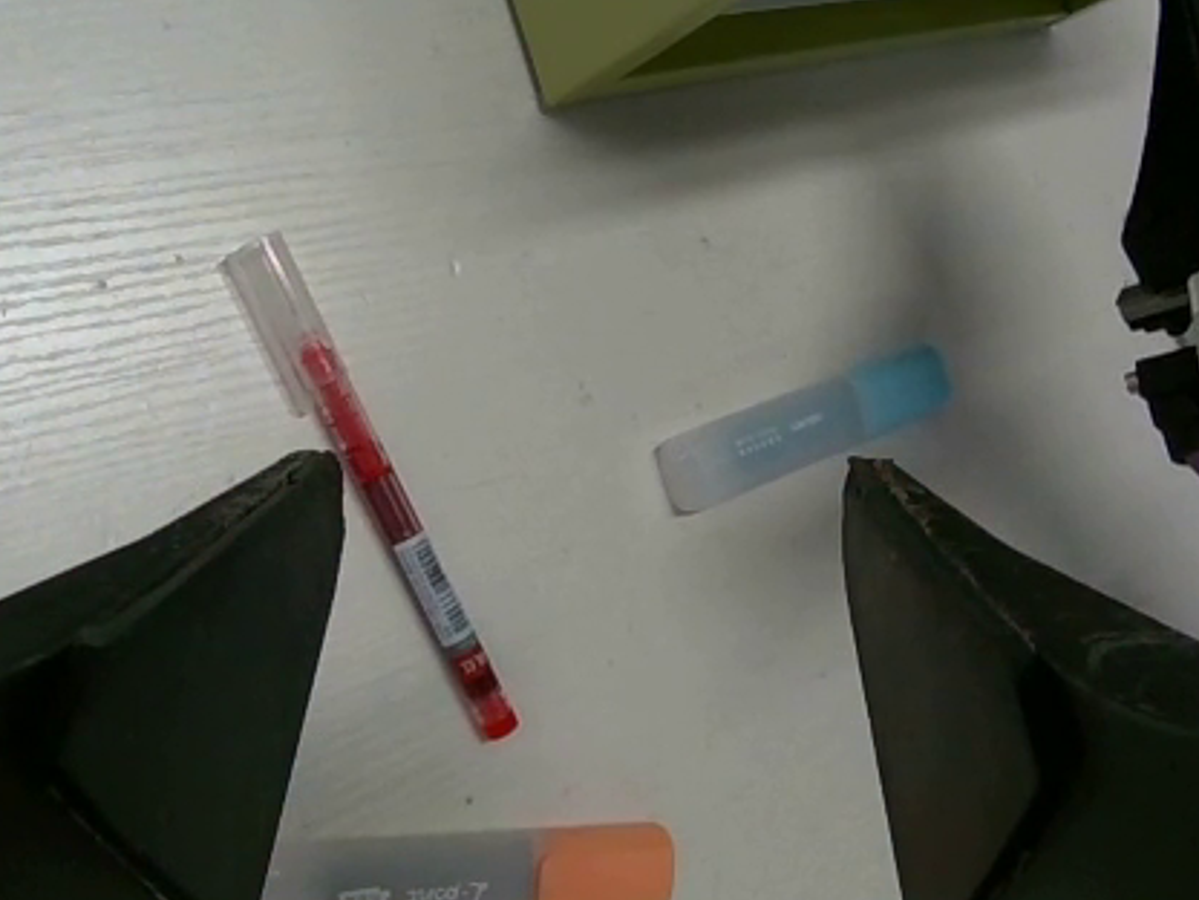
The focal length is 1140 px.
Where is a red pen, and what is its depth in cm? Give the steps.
Pixel: (266, 284)
Opposite edges: (248, 247), (495, 739)
Size in pixels = sqrt((495 - 248)^2 + (739 - 247)^2) = 551 px
Real size ≈ 14.0 cm
Depth = focal length * real size / size in pixels = 1140 * 14.0 / 551 = 29.0 cm
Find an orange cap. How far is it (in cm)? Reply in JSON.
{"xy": [606, 869], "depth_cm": 29.5}
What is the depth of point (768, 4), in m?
0.309
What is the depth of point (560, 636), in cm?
31.4
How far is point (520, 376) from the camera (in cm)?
32.0
